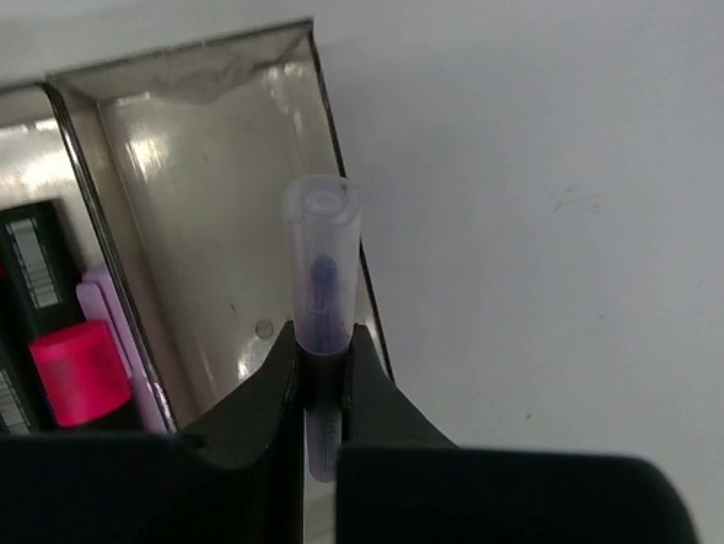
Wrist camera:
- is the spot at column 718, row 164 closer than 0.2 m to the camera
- No.
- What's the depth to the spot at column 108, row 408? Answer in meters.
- Roughly 0.210 m.
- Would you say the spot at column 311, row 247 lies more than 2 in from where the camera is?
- Yes.
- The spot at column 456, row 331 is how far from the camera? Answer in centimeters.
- Roughly 27.8 cm.
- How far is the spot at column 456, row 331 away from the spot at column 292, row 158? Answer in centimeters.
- Roughly 11.4 cm.
